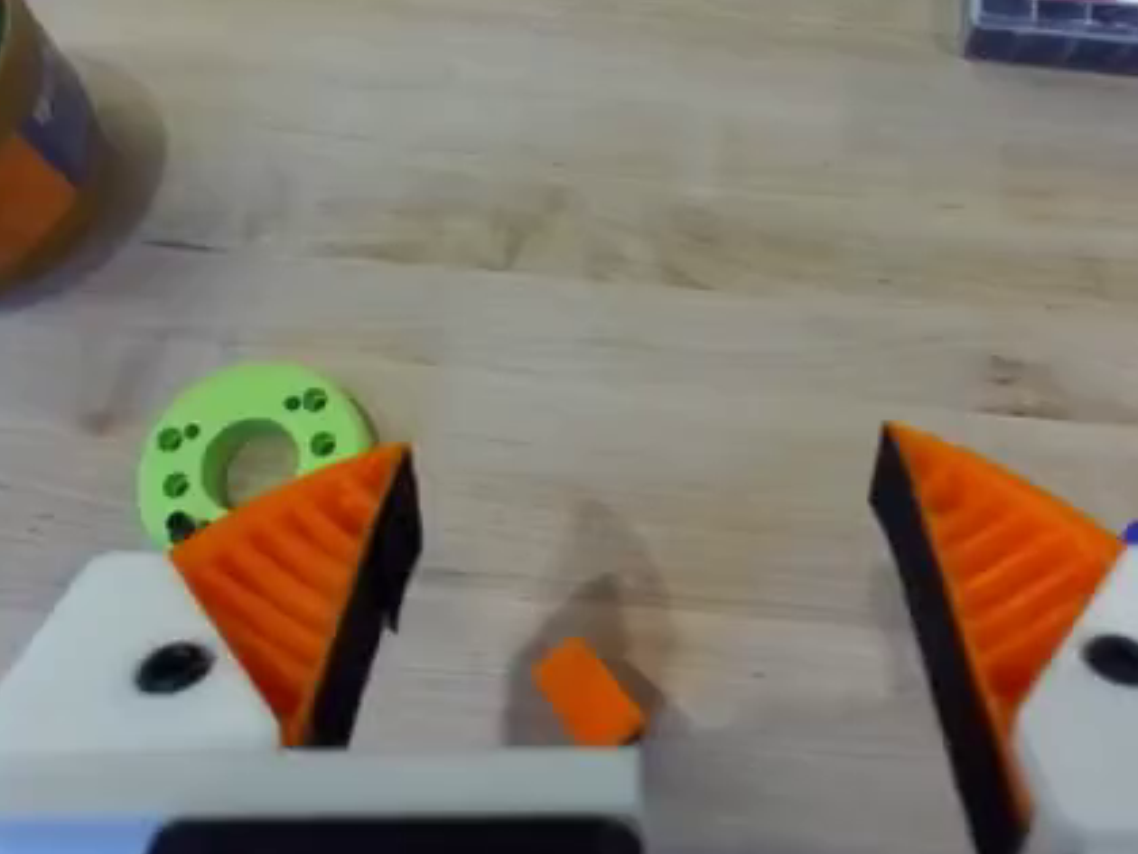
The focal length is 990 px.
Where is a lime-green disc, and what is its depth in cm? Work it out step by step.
Location: (253, 399)
Edge pixels: (138, 486), (341, 387)
Size in the image = √((341 - 138)² + (486 - 387)²) = 226 px
True size ≈ 8.5 cm
Depth = focal length × true size / size in the image = 990 × 8.5 / 226 = 37.2 cm
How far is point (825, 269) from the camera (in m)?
0.433
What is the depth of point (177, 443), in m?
0.398
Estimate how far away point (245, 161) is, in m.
0.452
